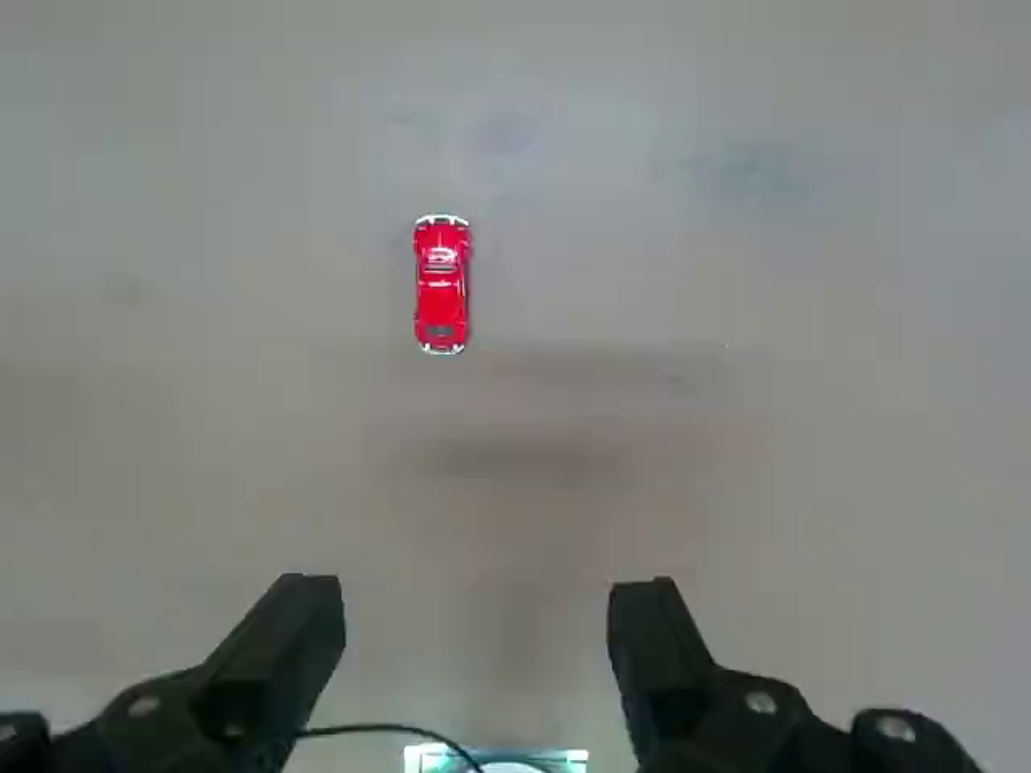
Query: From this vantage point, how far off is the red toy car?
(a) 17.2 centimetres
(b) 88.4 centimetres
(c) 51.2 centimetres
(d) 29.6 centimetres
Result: c
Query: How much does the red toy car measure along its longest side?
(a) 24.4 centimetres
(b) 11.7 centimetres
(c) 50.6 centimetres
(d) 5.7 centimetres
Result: b
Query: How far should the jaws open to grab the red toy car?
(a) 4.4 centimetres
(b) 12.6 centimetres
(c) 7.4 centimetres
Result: a
